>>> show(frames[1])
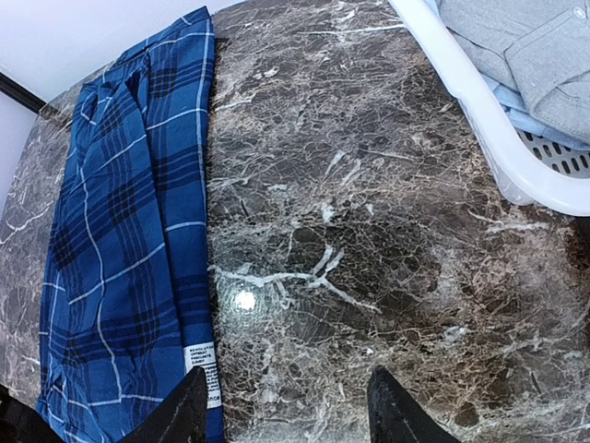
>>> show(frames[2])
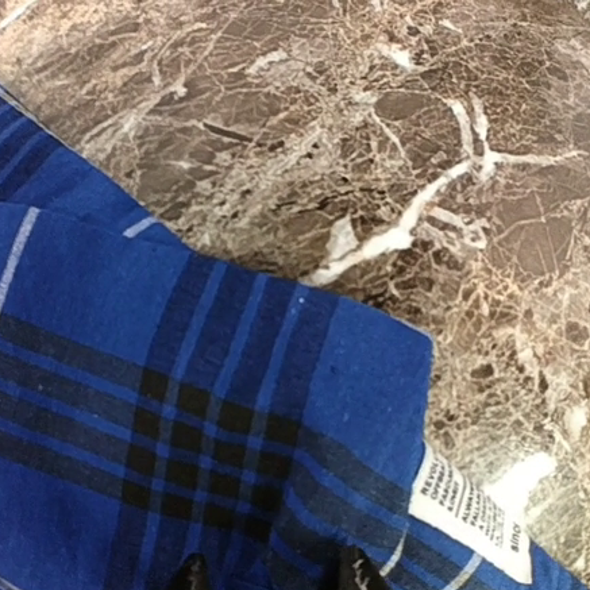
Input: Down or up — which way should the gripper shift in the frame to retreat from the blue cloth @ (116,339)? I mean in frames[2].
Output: down
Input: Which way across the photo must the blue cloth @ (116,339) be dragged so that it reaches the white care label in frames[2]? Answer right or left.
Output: right
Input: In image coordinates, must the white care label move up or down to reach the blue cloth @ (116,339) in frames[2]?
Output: up
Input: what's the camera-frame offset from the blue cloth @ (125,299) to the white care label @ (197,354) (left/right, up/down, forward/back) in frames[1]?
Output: 3.0 in right, 1.1 in down and 1.5 in back
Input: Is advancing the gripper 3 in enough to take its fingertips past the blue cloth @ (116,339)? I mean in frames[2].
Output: yes
